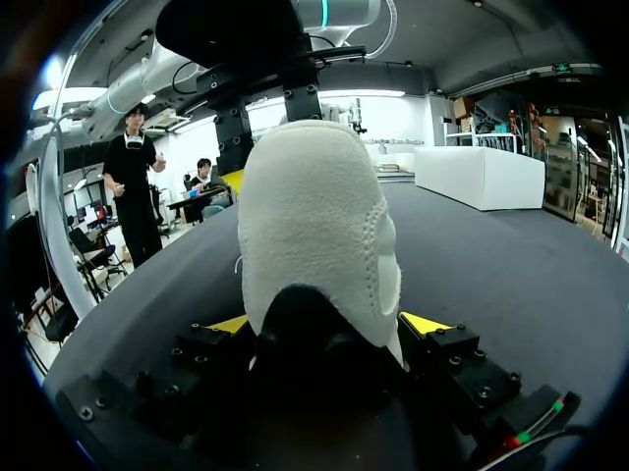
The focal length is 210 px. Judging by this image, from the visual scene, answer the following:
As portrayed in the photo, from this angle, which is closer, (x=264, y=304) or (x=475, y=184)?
(x=264, y=304)

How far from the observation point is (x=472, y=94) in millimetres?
2948

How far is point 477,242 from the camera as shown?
0.230 m

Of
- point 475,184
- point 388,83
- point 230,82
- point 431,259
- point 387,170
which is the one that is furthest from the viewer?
point 388,83

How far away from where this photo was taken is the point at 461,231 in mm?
271

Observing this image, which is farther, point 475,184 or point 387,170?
point 387,170

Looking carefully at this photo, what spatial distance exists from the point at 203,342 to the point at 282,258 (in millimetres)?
47

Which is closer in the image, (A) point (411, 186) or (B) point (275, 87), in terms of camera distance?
(B) point (275, 87)

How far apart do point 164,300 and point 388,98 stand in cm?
522.4

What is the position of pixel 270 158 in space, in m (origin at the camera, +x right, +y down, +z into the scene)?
(-0.021, -0.030, 0.067)

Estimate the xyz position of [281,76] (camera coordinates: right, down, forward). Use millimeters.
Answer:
(-29, -100, 92)

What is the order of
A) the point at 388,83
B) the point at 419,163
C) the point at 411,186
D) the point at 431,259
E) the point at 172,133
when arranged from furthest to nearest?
the point at 172,133
the point at 388,83
the point at 411,186
the point at 419,163
the point at 431,259

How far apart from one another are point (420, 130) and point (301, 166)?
17.163 ft

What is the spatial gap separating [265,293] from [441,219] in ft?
1.148

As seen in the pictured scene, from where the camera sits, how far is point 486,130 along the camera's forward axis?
239.2 centimetres

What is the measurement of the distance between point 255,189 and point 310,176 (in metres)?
0.021

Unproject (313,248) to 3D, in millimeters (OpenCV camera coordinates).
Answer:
(-5, 2, 66)

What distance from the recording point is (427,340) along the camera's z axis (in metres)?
0.073

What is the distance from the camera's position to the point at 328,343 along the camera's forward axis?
0.198 ft

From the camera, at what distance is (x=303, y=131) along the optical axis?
66mm

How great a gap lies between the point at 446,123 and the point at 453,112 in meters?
0.418

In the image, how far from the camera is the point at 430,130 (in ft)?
12.980

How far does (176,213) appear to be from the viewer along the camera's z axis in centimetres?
394.7
